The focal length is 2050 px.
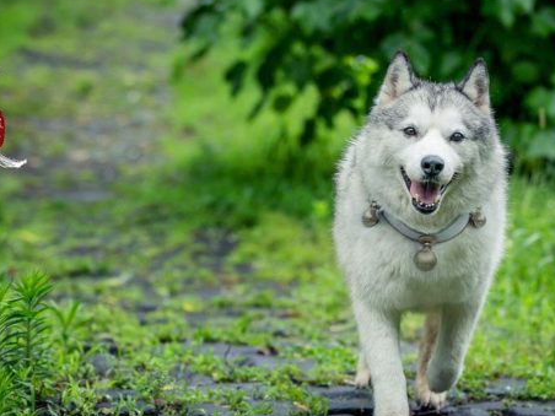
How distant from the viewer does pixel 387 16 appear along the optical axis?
50.4 ft

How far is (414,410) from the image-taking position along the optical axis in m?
9.01

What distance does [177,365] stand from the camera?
9952mm

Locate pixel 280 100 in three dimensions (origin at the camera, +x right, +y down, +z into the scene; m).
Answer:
(0.03, -0.91, 17.32)

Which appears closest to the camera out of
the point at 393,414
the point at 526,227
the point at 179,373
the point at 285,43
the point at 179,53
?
the point at 393,414

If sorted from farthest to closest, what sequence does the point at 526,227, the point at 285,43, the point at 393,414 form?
the point at 285,43 > the point at 526,227 > the point at 393,414

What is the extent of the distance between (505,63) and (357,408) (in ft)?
22.4

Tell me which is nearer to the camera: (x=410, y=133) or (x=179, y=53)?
(x=410, y=133)

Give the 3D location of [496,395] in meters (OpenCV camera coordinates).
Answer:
(1.02, 0.87, 9.48)

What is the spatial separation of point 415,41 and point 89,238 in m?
2.99

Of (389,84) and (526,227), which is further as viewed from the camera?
(526,227)

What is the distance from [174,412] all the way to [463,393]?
1.75m

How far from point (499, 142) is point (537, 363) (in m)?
1.86

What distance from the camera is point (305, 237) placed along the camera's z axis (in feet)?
50.9

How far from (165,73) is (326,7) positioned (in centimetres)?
1380

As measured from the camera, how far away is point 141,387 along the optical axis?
28.7ft

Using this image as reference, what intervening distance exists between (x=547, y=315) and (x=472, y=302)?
2.86 meters

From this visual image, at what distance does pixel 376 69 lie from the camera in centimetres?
1578

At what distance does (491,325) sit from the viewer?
1156 centimetres

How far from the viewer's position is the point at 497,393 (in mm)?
9540

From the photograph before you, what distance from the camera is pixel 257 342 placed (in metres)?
11.0

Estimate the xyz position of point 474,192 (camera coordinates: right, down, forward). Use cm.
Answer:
(79, -6, 821)

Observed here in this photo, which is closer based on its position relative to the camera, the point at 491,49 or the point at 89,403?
the point at 89,403
